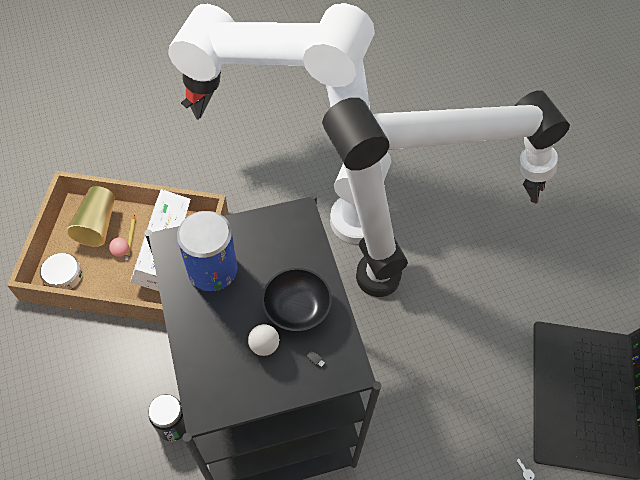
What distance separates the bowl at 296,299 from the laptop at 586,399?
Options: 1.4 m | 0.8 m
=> 0.8 m
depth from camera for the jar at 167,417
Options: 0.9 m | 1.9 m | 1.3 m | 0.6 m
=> 1.3 m
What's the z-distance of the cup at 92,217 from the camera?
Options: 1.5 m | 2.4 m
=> 1.5 m
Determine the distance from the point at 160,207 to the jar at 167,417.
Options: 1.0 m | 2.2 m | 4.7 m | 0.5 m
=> 0.5 m
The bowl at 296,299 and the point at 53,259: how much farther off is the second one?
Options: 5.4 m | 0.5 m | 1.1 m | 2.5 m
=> 0.5 m
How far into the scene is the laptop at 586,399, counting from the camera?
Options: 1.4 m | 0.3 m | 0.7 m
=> 1.4 m
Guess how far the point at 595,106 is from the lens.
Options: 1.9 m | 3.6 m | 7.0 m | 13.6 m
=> 1.9 m
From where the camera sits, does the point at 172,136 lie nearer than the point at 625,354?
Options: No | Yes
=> No
